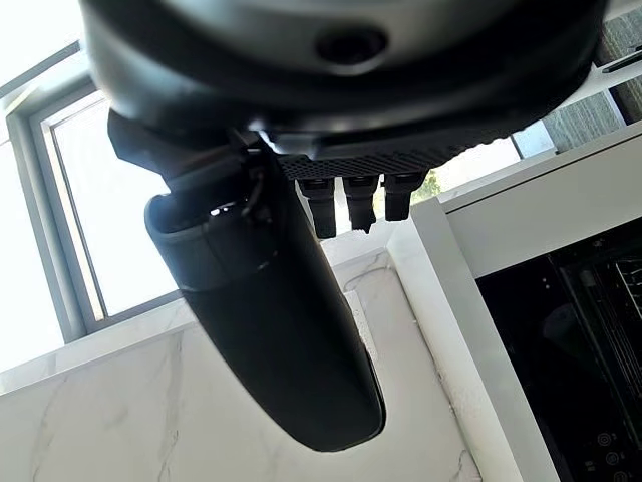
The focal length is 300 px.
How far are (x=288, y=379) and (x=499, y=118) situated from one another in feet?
0.22

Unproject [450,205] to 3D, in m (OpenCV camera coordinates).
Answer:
(0.169, -0.061, 0.392)

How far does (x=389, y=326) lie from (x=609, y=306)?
1.550 feet

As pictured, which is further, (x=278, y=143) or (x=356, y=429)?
(x=356, y=429)

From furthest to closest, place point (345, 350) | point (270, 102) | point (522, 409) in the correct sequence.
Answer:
point (522, 409), point (345, 350), point (270, 102)

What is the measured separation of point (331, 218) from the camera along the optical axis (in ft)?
0.51

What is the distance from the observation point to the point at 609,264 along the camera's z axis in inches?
14.53

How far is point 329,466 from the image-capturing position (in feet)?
2.51

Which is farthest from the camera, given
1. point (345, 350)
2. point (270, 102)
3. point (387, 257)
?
point (387, 257)

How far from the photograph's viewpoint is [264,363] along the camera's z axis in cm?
6.8

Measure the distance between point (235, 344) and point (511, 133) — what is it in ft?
0.22

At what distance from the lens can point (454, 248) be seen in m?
0.36

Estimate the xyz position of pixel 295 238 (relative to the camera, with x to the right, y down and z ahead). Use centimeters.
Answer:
(-0.5, -0.3, 6.4)

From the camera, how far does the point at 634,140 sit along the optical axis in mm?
365

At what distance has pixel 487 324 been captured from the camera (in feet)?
1.14

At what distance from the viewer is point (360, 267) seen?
81.9cm

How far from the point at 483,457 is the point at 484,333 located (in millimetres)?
386

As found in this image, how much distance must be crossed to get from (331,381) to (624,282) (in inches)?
18.60

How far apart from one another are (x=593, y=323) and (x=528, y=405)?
134 millimetres

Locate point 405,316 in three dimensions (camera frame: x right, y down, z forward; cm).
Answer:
(22.0, 16.6, 78.1)

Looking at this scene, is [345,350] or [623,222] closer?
[345,350]

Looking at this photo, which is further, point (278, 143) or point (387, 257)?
point (387, 257)

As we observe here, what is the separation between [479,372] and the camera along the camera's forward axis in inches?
13.59
